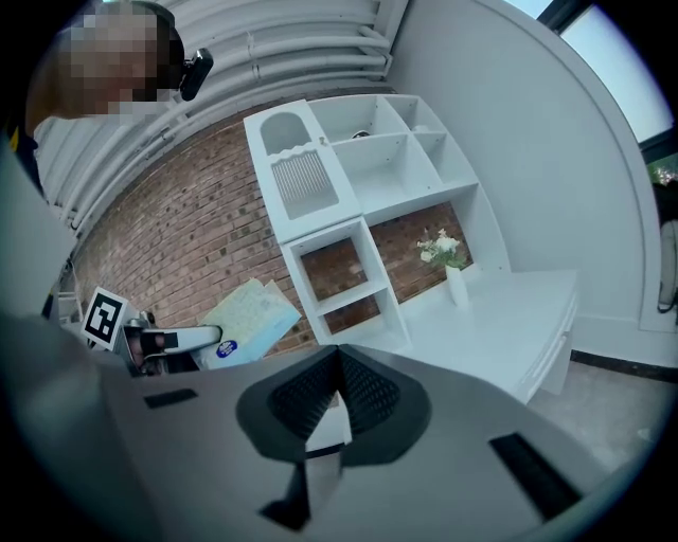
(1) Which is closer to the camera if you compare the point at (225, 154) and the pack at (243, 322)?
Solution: The pack at (243, 322), by the look of it.
